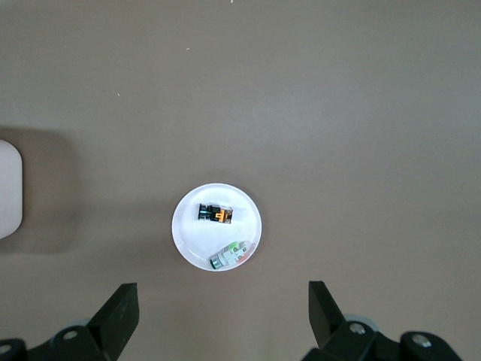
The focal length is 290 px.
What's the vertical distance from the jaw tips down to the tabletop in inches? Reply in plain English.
The tips are 18in up.
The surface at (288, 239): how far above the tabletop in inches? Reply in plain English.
Its height is 0in.
